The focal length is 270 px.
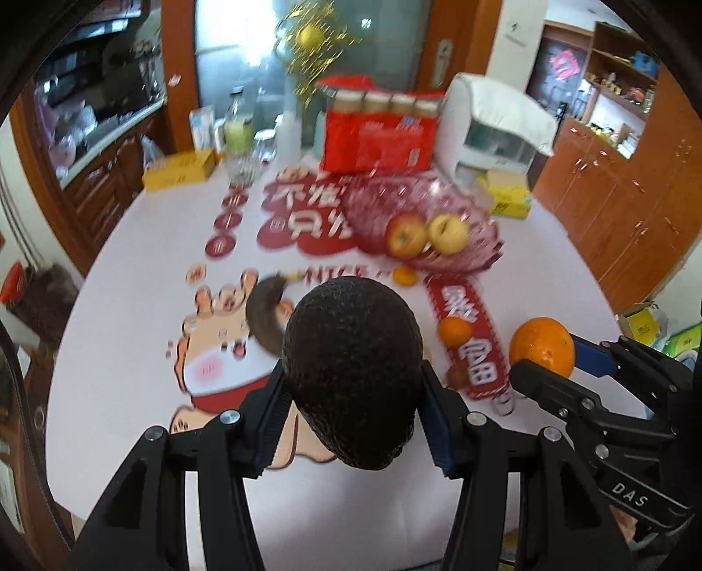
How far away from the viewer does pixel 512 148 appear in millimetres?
520

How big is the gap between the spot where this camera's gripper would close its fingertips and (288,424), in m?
0.179

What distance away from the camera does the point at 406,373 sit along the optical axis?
0.091 m

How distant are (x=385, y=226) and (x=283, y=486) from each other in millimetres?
416

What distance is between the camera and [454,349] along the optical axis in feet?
1.103

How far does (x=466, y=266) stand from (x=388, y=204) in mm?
195

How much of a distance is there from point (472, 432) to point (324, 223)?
43.3cm

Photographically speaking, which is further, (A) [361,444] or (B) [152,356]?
(B) [152,356]

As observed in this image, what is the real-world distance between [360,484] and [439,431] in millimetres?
215

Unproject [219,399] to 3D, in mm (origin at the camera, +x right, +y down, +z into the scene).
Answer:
(-148, 116, 267)

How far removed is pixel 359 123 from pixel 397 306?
521 mm

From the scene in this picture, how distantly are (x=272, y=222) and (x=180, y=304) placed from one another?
0.212 meters

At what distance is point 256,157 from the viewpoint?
53.1 cm

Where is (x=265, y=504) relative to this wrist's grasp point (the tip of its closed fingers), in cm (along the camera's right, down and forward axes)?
(-8.5, 17.5, 7.6)

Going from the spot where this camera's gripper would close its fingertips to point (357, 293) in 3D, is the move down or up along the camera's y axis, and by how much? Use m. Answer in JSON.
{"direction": "up", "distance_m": 0.036}

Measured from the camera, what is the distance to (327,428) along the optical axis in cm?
8.8

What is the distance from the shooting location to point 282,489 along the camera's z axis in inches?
8.63

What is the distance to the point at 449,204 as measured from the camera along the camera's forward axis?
47.3 cm

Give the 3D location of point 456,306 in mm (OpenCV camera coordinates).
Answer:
(160, 12, 380)

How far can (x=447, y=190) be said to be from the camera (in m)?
0.472

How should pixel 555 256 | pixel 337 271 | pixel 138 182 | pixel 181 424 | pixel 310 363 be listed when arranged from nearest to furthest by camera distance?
1. pixel 310 363
2. pixel 181 424
3. pixel 337 271
4. pixel 555 256
5. pixel 138 182

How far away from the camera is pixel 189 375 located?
27.6cm

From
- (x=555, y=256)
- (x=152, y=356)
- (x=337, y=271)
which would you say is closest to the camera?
(x=152, y=356)

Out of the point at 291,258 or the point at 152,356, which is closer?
the point at 152,356

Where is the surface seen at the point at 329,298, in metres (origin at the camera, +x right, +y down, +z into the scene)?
(-0.007, 0.000, 0.093)

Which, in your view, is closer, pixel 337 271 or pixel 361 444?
pixel 361 444

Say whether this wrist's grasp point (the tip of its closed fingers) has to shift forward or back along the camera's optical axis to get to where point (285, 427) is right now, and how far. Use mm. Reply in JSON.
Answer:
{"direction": "forward", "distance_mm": 130}
